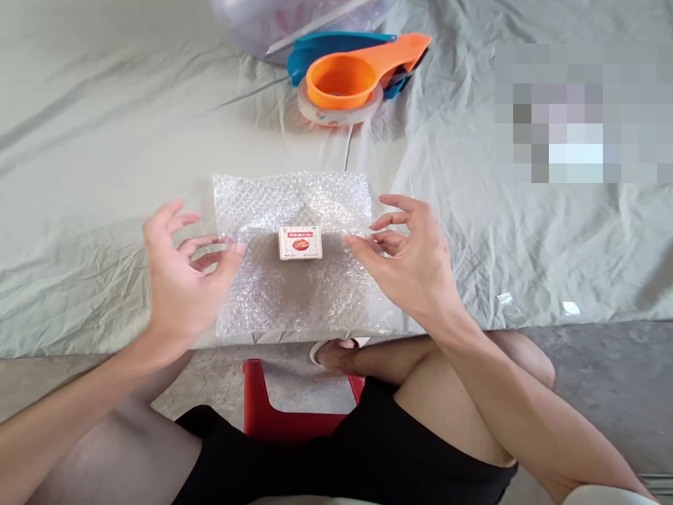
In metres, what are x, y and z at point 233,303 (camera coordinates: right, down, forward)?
(-0.115, 0.076, 0.227)

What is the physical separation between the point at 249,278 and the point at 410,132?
0.33m

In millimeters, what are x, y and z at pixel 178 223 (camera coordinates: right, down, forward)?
(-158, -40, 191)

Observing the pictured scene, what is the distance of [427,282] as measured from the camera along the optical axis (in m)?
0.20

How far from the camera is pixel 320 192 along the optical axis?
0.906 ft

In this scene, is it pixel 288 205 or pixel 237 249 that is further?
pixel 288 205

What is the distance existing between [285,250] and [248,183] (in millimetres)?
133

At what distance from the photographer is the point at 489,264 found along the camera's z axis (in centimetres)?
34.4

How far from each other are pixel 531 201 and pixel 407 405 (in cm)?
42.0

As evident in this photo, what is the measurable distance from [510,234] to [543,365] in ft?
0.69

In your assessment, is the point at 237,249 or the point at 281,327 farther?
the point at 281,327

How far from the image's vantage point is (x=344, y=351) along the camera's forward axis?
23.19 inches

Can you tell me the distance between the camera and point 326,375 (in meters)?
0.76

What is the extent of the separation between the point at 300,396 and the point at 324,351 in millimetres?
248

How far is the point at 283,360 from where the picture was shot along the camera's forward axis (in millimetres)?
714

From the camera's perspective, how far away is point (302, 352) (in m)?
0.74

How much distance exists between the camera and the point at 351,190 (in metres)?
0.28

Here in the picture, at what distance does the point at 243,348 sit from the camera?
68.1 cm

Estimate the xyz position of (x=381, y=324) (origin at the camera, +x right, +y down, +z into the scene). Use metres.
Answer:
(0.045, 0.103, 0.263)

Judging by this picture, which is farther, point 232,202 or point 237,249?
point 232,202

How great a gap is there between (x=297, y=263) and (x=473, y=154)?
1.001ft
